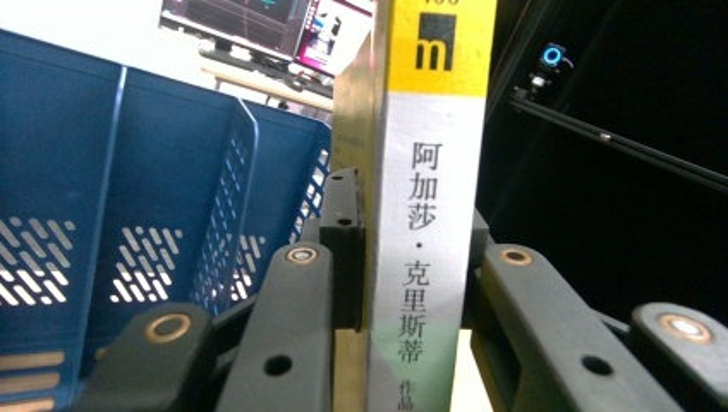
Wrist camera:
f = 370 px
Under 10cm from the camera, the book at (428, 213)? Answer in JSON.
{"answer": true}
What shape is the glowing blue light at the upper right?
A ring.
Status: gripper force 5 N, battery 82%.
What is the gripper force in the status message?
5 N
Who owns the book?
I can't tell who owns it from the photo.
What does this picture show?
A gripper's dark jaws are around a book with Chinese text on its spine, with a blue slotted plastic container to the left and screens in the background.
